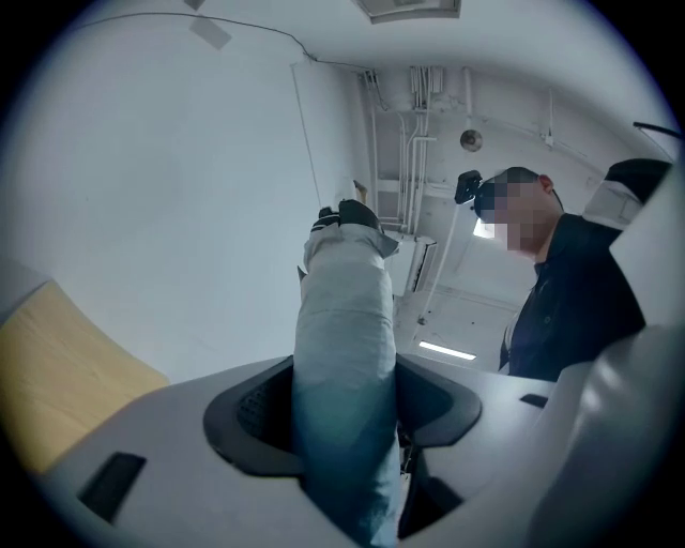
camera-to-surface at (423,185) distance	1.59 m.
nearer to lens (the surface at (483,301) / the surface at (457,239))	The surface at (457,239).
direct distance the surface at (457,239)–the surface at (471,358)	2.95 m.
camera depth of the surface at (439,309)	3.30 m.
